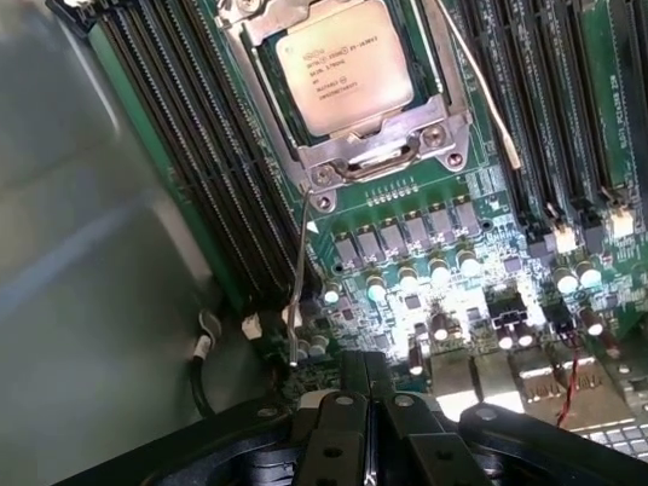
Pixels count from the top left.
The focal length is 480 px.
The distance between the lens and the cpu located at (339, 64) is 17.1 cm.
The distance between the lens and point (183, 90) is 19.0 cm.
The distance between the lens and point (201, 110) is 18.9 cm.
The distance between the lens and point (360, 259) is 21.3 cm.
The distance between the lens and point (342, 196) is 20.2 cm.
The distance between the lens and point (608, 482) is 7.8 cm.
